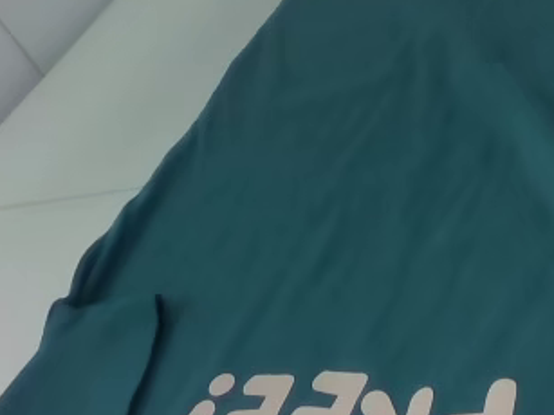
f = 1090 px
<question>Is the point at (190, 24) more remote from the camera than the point at (166, 217)? Return a boolean.</question>
<answer>true</answer>
<question>farther from camera: the point at (154, 22) or the point at (251, 309)?</question>
<answer>point at (154, 22)</answer>
<question>Distance of the point at (154, 22) relative to the point at (533, 87) (mm)?</question>
<answer>556</answer>
